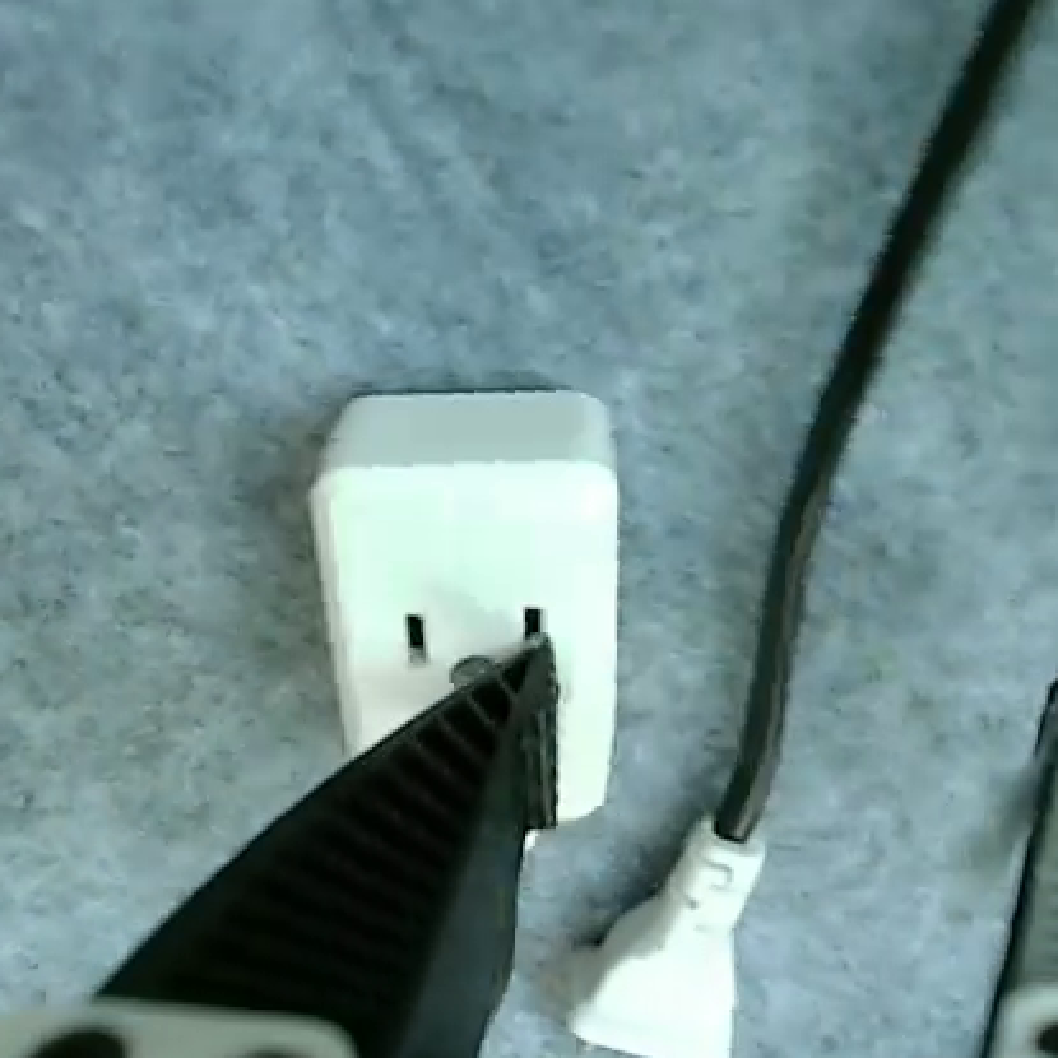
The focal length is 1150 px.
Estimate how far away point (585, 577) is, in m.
0.123
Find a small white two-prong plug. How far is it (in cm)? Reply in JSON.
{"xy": [656, 977], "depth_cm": 15.5}
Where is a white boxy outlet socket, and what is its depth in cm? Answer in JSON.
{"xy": [467, 536], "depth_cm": 12.0}
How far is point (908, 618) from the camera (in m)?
0.136
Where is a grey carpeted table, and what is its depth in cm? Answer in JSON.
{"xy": [57, 166], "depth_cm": 11.7}
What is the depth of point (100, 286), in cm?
12.3
